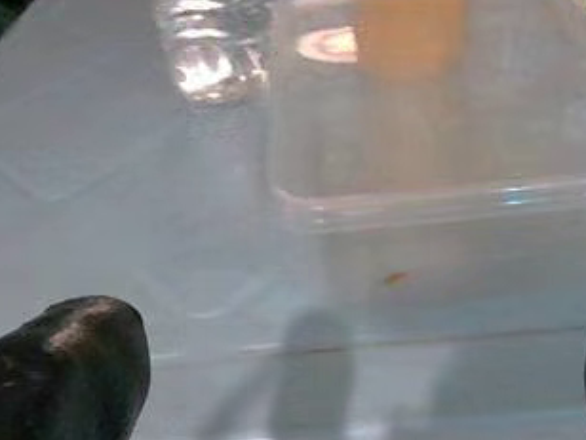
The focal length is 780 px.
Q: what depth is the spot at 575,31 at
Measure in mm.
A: Somewhere near 270 mm.
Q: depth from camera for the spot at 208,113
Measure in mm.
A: 359 mm, roughly.
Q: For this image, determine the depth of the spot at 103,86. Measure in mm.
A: The depth is 410 mm.
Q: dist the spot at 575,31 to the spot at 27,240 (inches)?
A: approx 8.4 in
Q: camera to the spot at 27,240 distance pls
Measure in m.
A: Roughly 0.294 m from the viewpoint.
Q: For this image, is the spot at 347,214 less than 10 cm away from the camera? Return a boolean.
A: false
